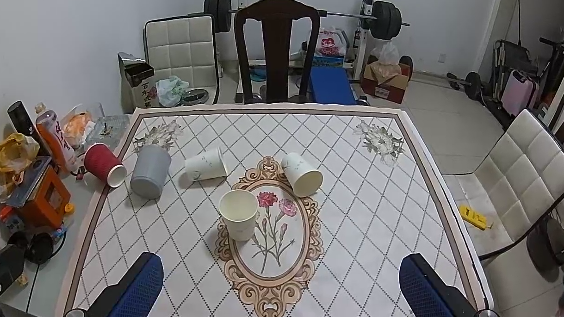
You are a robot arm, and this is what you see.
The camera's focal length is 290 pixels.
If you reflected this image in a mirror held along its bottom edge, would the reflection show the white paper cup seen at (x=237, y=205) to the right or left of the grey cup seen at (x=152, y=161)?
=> Right.
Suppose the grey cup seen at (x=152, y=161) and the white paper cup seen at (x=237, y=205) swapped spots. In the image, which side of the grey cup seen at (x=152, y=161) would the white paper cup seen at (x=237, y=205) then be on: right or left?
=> Left.
